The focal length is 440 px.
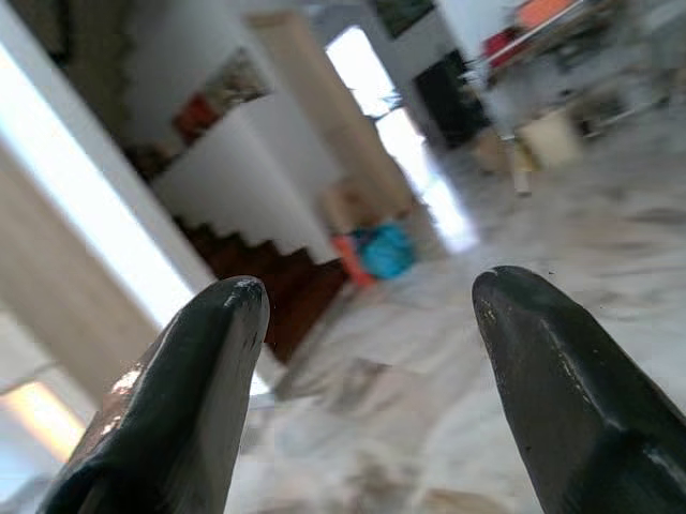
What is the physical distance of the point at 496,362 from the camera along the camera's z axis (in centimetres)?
9.7

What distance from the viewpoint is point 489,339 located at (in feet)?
0.334

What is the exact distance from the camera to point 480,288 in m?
0.105
